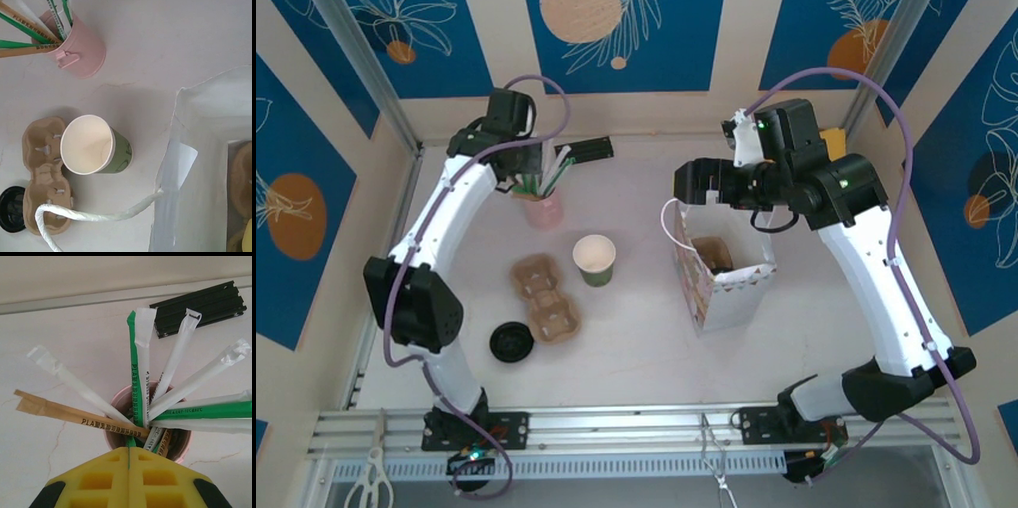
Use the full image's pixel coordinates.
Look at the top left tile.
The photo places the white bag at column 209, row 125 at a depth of 10.8in.
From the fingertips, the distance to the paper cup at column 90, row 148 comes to 15.4in.
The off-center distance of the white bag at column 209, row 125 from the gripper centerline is 4.1in to the right.
